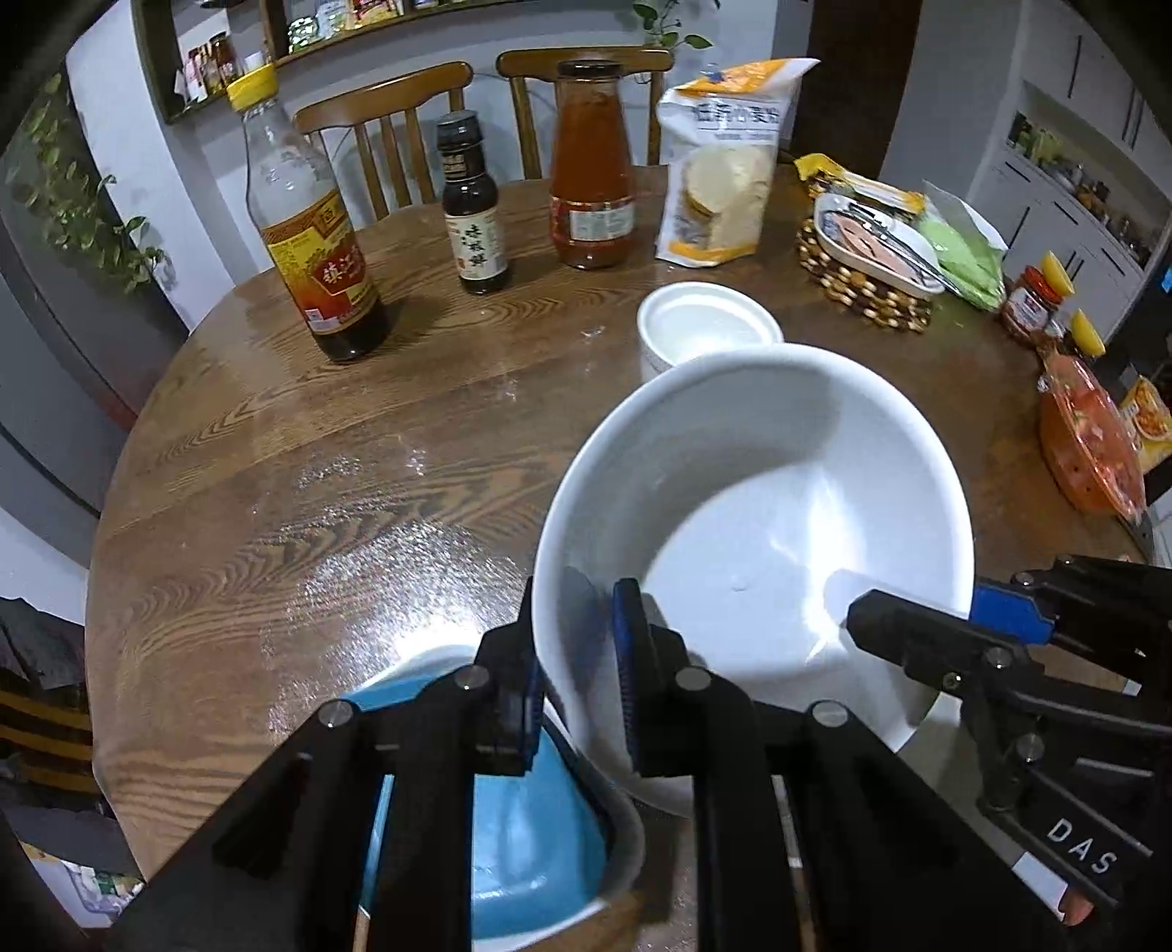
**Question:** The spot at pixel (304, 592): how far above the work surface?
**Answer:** 0.0 centimetres

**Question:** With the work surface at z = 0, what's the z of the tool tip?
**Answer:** 9.2 centimetres

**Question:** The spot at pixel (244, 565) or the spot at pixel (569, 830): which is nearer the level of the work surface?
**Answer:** the spot at pixel (244, 565)

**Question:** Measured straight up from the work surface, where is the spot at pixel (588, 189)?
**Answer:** 8.1 centimetres

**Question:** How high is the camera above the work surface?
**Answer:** 22.2 centimetres

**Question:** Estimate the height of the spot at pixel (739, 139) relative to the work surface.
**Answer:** 12.1 centimetres

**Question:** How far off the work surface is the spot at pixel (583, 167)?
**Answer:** 9.9 centimetres

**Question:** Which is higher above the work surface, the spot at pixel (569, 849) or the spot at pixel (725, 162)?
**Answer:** the spot at pixel (725, 162)

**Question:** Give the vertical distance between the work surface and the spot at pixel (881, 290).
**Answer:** 2.7 centimetres

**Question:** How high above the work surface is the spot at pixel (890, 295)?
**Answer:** 2.6 centimetres

